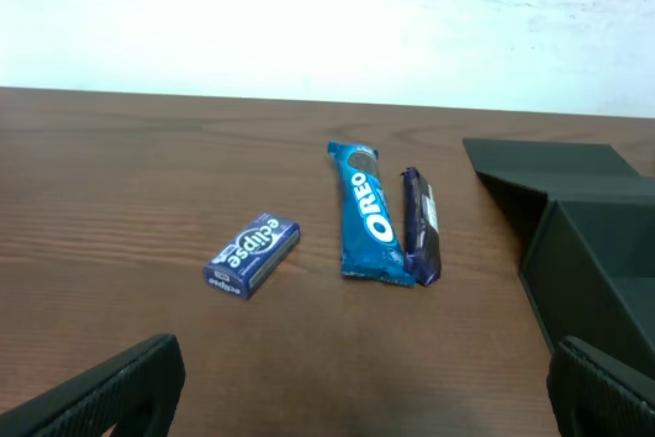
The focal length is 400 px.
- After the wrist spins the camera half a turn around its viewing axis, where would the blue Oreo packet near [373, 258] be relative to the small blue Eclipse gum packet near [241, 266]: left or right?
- Left
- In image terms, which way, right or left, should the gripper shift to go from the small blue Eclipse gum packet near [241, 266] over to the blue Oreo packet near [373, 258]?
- Right
